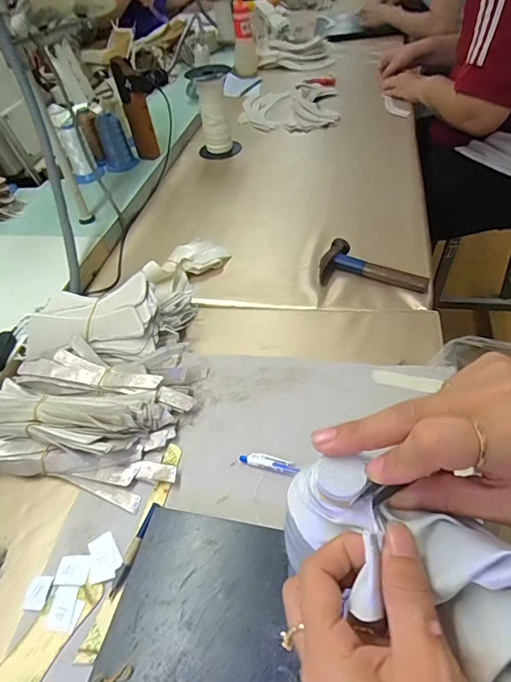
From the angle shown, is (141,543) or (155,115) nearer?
(141,543)

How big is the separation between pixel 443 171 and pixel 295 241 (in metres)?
0.455

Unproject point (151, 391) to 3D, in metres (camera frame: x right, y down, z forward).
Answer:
(-0.120, 0.059, 0.523)

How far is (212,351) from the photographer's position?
1.965ft

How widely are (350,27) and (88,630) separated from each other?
1.972 meters

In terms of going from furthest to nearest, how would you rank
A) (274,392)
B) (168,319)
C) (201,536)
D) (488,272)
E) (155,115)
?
(488,272), (155,115), (168,319), (274,392), (201,536)

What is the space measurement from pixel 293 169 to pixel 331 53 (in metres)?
0.652

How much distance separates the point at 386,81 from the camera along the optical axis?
3.708ft

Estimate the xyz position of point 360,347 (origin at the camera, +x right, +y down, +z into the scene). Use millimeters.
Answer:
(141, 8, 608)

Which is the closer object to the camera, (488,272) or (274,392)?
(274,392)

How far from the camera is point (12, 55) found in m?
0.623

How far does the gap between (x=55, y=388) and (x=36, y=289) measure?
0.220 m

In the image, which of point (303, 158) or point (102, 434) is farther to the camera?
point (303, 158)

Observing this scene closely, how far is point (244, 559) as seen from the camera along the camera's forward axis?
0.393 meters

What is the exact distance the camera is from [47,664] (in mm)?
378

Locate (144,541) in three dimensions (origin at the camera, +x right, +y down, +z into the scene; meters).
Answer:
(-0.103, 0.187, 0.421)

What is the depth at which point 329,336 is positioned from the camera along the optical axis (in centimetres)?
61.6

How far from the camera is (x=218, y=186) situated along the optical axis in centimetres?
92.2

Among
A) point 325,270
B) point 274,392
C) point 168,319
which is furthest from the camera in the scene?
point 325,270

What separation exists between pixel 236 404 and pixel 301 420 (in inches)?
3.17

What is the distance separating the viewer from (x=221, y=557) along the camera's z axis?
39.8 cm

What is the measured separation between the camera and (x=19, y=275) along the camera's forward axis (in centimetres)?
73.3

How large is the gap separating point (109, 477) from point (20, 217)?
607mm
